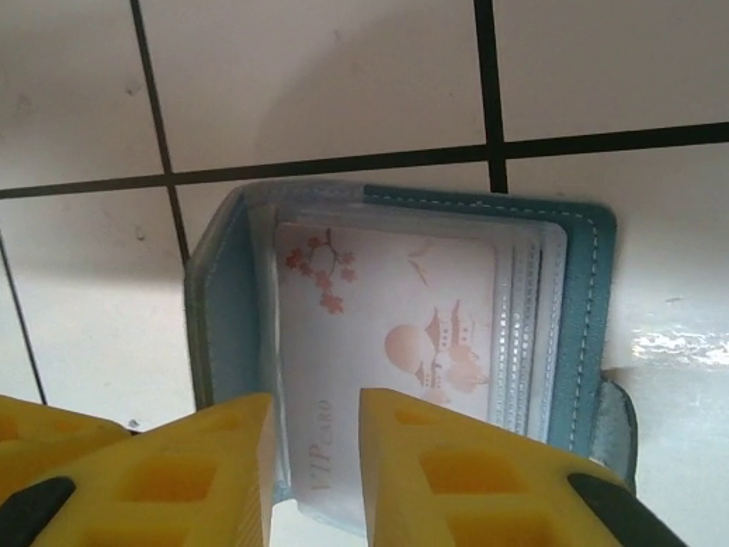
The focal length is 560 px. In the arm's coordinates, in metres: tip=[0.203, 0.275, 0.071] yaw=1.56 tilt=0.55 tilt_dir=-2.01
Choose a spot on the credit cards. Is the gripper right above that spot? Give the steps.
Credit cards: pixel (396, 336)
Where the gripper would land: (415, 312)
Offset right in the picture ≈ -0.004 m
Offset up in the picture ≈ -0.007 m
Picture right, in the arm's axes = (cos(yaw), sin(yaw)) = (cos(1.56), sin(1.56)) = (0.011, 1.000)
Picture up, in the arm's axes = (-sin(yaw), cos(yaw)) = (-1.000, 0.011)
Move = offset right · picture right + offset up · picture up = -0.004 · (0.011, 1.000) + (-0.007) · (-1.000, 0.011) = (0.007, -0.004) m
Target = tip + move = (0.203, 0.275) + (0.007, -0.004) = (0.210, 0.271) m
Length of the move = √(0.007² + (-0.004)²) = 0.008 m
Lined up (within 0.02 m)? 0.008 < 0.02, so yes
